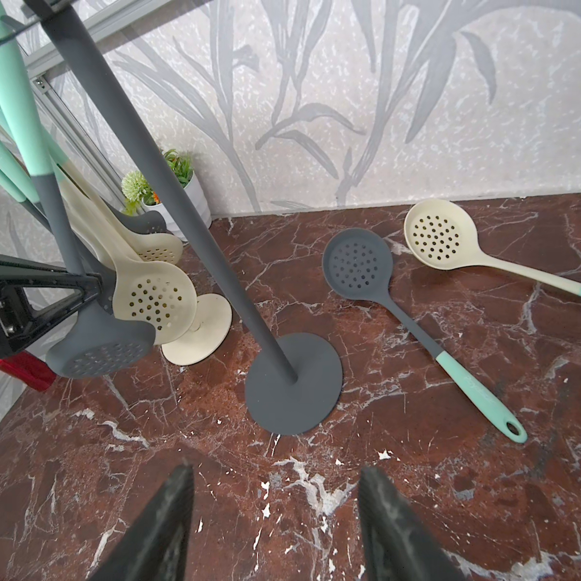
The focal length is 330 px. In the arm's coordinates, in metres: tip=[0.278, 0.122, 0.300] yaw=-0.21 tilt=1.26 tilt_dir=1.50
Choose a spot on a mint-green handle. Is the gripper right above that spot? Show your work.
Mint-green handle: pixel (475, 390)
Spot straight below the gripper: below the picture
Offset right in the picture: about 0.119 m
Offset up in the picture: about 0.144 m
Picture right, in the arm's axes = (cos(yaw), sin(yaw)) = (cos(-0.21), sin(-0.21)) = (0.978, -0.208)
Picture up, in the arm's axes = (-sin(yaw), cos(yaw)) = (0.208, 0.978)
Move = offset right * picture right + offset up * picture up = 0.119 * (0.978, -0.208) + 0.144 * (0.208, 0.978) = (0.146, 0.116) m
New position = tip + move = (0.278, 0.122) + (0.146, 0.116) = (0.424, 0.238) m
Distance to move = sqrt(0.146^2 + 0.116^2) = 0.186 m
Lined up (within 0.02 m)? 0.186 >= 0.02, so no
